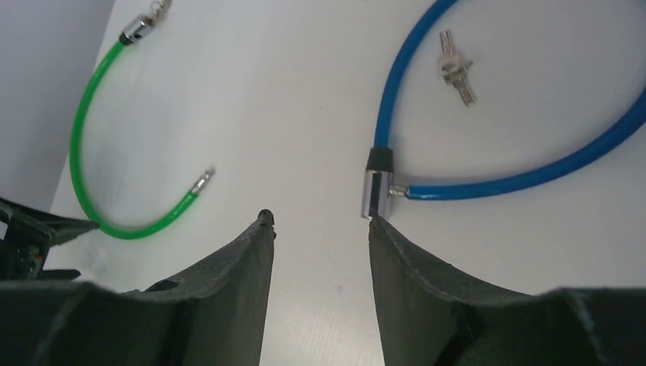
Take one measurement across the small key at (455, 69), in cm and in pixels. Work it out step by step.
Real size ≈ 2.3 cm
Opposite edges: (443, 78), (466, 61)
Apparent size = √((466 − 443)² + (78 − 61)²) = 29 px
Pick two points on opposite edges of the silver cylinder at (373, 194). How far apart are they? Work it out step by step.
Real size ≈ 2.2 cm
Opposite edges: (363, 193), (390, 196)
Apparent size = √((390 − 363)² + (196 − 193)²) = 27 px
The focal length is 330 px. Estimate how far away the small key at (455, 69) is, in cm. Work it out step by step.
Distance from the camera = focal length × real size ÷ apparent size = 330 × 2.3 ÷ 29 = 26.2 cm
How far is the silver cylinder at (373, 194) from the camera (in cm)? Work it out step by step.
Distance from the camera = focal length × real size ÷ apparent size = 330 × 2.2 ÷ 27 = 26.9 cm
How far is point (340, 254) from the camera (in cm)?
30.0
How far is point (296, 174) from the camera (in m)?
0.330
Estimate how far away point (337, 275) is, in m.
0.299
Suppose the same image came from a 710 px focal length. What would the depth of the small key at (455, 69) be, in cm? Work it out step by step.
Distance from the camera = focal length × real size ÷ apparent size = 710 × 2.3 ÷ 29 = 56.3 cm
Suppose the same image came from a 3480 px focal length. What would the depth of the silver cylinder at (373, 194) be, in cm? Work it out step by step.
Distance from the camera = focal length × real size ÷ apparent size = 3480 × 2.2 ÷ 27 = 283.6 cm
